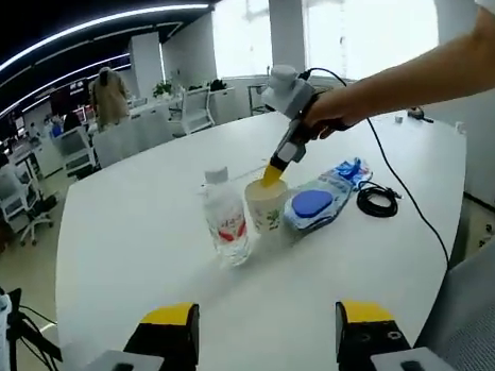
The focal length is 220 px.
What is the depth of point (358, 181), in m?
0.572
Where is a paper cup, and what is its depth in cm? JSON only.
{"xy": [265, 202], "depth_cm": 35.0}
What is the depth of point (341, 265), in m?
0.363
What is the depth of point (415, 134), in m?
0.991
